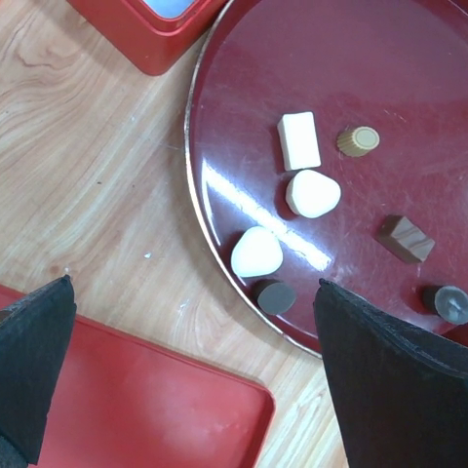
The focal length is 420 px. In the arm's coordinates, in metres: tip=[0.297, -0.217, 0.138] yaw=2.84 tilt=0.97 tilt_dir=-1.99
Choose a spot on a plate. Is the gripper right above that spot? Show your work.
Plate: at (401, 78)
Spot straight below the gripper: (160, 278)
Error right in the picture ≈ 0.176 m
Error up in the picture ≈ 0.150 m
Picture right, in the arm's axes = (cos(yaw), sin(yaw)) = (cos(2.84), sin(2.84)) = (-0.955, 0.297)
Picture up, in the arm's axes = (-sin(yaw), cos(yaw)) = (-0.297, -0.955)
Move = error right * picture right + error up * picture up = 0.176 * (-0.955, 0.297) + 0.150 * (-0.297, -0.955) = (-0.213, -0.091) m
Goal = tip + move = (0.297, -0.217) + (-0.213, -0.091) = (0.084, -0.308) m
Length of the move = sqrt((-0.213)^2 + (-0.091)^2) = 0.232 m
Lined up (within 0.02 m)? 0.232 >= 0.02, so no
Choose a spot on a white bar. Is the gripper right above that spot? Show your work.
White bar: at (298, 139)
Spot straight below the gripper: (160, 278)
Error right in the picture ≈ 0.087 m
Error up in the picture ≈ 0.091 m
Picture right, in the arm's axes = (cos(yaw), sin(yaw)) = (cos(2.84), sin(2.84)) = (-0.955, 0.297)
Picture up, in the arm's axes = (-sin(yaw), cos(yaw)) = (-0.297, -0.955)
Move = error right * picture right + error up * picture up = 0.087 * (-0.955, 0.297) + 0.091 * (-0.297, -0.955) = (-0.110, -0.061) m
Goal = tip + move = (0.297, -0.217) + (-0.110, -0.061) = (0.187, -0.278) m
Length of the move = sqrt((-0.110)^2 + (-0.061)^2) = 0.126 m
Lined up (within 0.02 m)? 0.126 >= 0.02, so no
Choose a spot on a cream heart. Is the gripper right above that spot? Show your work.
Cream heart: at (312, 193)
Spot straight below the gripper: (160, 278)
Error right in the picture ≈ 0.096 m
Error up in the picture ≈ 0.056 m
Picture right, in the arm's axes = (cos(yaw), sin(yaw)) = (cos(2.84), sin(2.84)) = (-0.955, 0.297)
Picture up, in the arm's axes = (-sin(yaw), cos(yaw)) = (-0.297, -0.955)
Move = error right * picture right + error up * picture up = 0.096 * (-0.955, 0.297) + 0.056 * (-0.297, -0.955) = (-0.108, -0.025) m
Goal = tip + move = (0.297, -0.217) + (-0.108, -0.025) = (0.189, -0.242) m
Length of the move = sqrt((-0.108)^2 + (-0.025)^2) = 0.111 m
Lined up (within 0.02 m)? 0.111 >= 0.02, so no
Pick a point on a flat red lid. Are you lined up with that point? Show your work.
Flat red lid: at (69, 409)
Spot straight below the gripper: (160, 278)
Error right in the picture ≈ -0.054 m
Error up in the picture ≈ -0.082 m
Picture right, in the arm's axes = (cos(yaw), sin(yaw)) = (cos(2.84), sin(2.84)) = (-0.955, 0.297)
Picture up, in the arm's axes = (-sin(yaw), cos(yaw)) = (-0.297, -0.955)
Move = error right * picture right + error up * picture up = -0.054 * (-0.955, 0.297) + (-0.082) * (-0.297, -0.955) = (0.076, 0.062) m
Goal = tip + move = (0.297, -0.217) + (0.076, 0.062) = (0.373, -0.155) m
Length of the move = sqrt(0.076^2 + 0.062^2) = 0.098 m
Lined up (within 0.02 m)? 0.098 >= 0.02, so no
